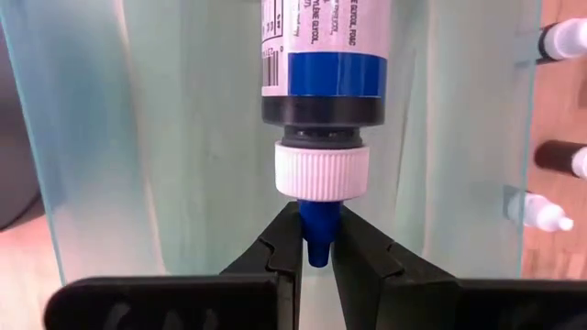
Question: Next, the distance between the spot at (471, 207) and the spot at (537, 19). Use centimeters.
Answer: Approx. 11.4 centimeters

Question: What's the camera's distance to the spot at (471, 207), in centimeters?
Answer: Approx. 18.6 centimeters

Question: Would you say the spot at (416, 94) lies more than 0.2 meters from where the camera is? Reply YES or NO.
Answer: NO

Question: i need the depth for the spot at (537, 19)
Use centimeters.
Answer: Approx. 16.8 centimeters

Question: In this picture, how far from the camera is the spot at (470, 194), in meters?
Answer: Approx. 0.185 meters

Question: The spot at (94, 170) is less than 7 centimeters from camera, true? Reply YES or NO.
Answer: NO

